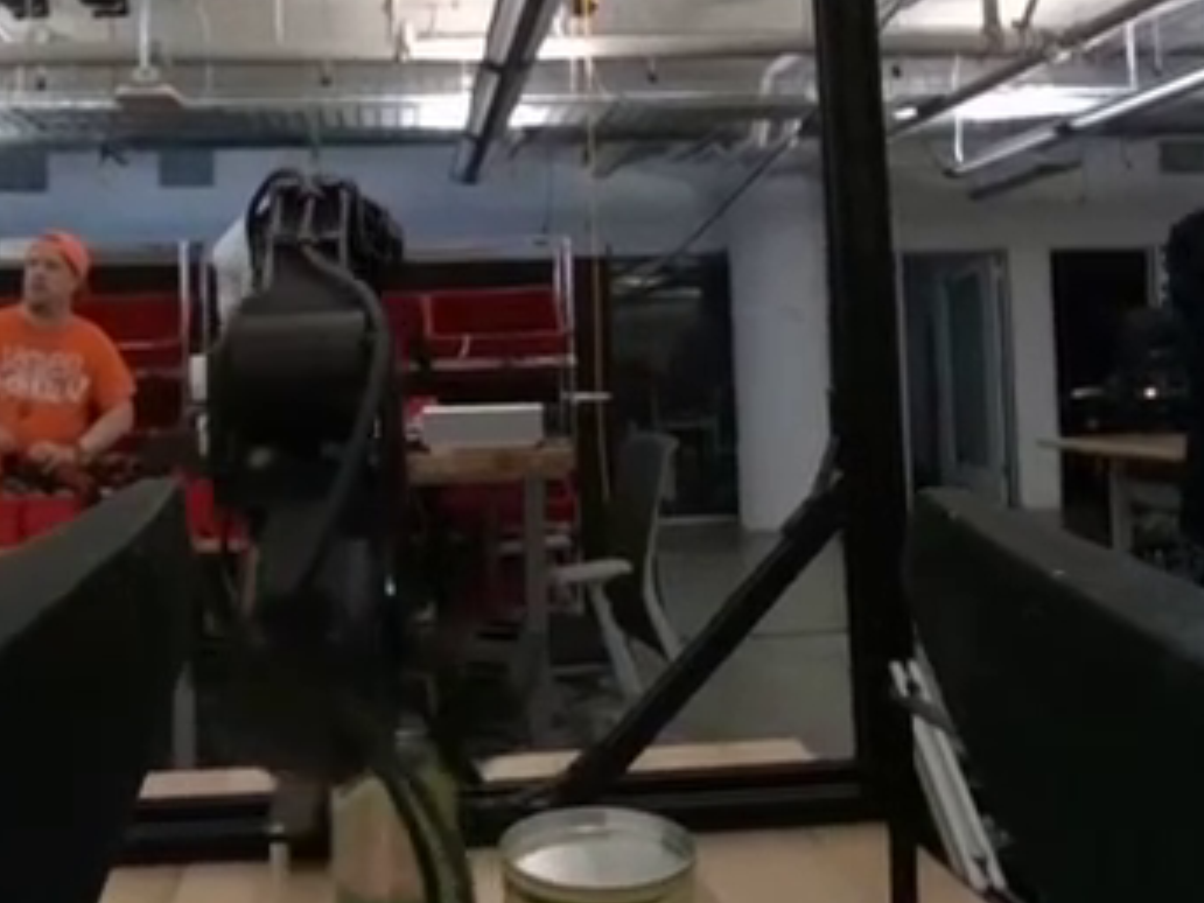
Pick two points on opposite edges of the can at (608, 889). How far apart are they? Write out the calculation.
Real size ≈ 6.2 cm
Edge pixels: (505, 889), (694, 889)
Apparent size = 694 - 505 = 189 px
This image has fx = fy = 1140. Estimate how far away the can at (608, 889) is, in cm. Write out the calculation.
Depth = focal length × real size / apparent size = 1140 × 6.2 / 189 = 37.4 cm
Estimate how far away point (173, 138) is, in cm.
512.5
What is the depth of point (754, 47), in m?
4.670
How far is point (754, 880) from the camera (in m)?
0.682
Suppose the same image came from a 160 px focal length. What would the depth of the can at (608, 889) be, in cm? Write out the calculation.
Depth = focal length × real size / apparent size = 160 × 6.2 / 189 = 5.2 cm
